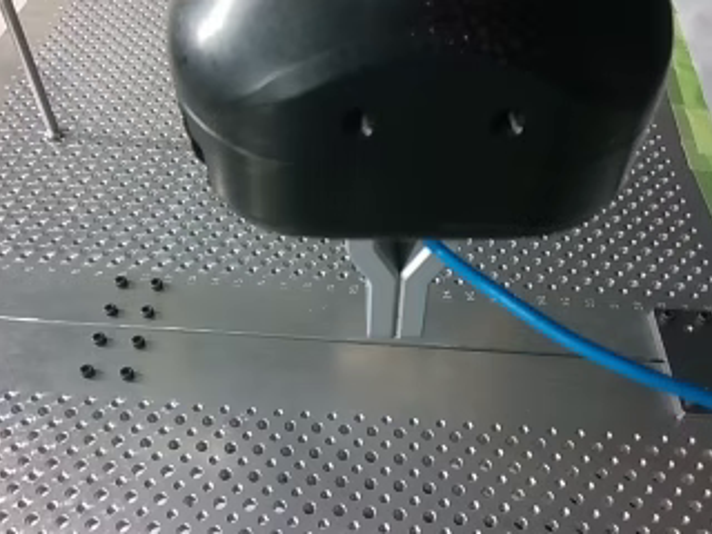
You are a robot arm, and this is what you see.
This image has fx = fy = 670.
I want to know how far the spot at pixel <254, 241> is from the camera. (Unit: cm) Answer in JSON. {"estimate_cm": 61.3}
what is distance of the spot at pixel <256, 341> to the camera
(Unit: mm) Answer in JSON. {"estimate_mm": 538}
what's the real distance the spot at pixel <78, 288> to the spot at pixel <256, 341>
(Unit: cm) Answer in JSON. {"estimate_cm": 16.3}
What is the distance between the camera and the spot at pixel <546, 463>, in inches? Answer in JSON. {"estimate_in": 18.7}
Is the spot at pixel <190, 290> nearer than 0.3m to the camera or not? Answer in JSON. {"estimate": false}
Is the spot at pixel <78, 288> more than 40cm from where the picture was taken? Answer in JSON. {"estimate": true}
